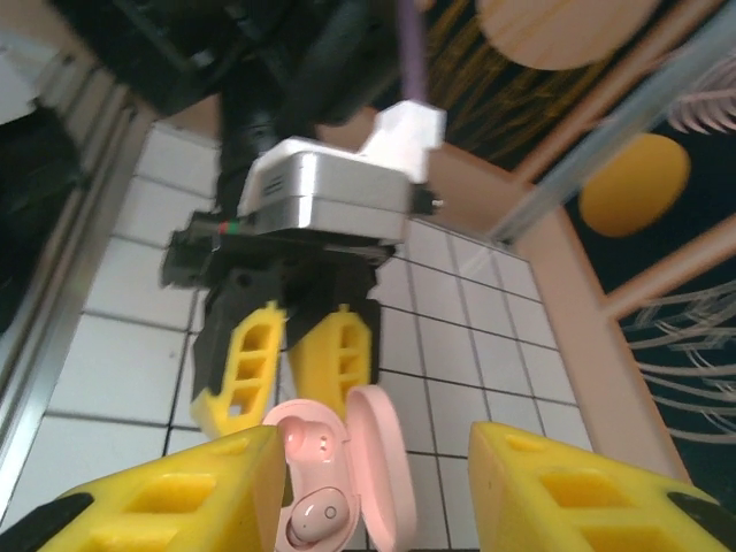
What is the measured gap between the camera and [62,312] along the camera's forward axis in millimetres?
421

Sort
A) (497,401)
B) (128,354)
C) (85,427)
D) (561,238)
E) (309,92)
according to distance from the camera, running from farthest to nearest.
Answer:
1. (561,238)
2. (497,401)
3. (128,354)
4. (85,427)
5. (309,92)

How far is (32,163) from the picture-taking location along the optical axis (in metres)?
0.345

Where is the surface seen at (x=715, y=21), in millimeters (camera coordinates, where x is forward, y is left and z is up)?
(637, -491, 366)

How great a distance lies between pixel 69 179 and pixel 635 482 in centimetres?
44.4

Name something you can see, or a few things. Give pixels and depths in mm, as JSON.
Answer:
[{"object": "case", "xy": [305, 461], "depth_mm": 174}]

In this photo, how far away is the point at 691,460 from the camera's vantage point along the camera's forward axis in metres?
0.575

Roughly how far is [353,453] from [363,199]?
10.3 cm

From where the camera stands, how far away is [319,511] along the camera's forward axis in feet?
0.537

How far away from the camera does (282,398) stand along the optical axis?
1.576 feet

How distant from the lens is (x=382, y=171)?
141 mm

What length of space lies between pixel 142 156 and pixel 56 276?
0.204 m

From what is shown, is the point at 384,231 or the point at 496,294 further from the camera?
the point at 496,294

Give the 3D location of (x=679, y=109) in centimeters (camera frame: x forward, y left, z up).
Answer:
(70.1, -48.5, 26.6)

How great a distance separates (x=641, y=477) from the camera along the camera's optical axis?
67 mm

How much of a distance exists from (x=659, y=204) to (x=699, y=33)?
24.4 cm

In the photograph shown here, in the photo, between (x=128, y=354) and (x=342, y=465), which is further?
(x=128, y=354)

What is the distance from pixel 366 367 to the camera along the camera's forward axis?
0.199 m
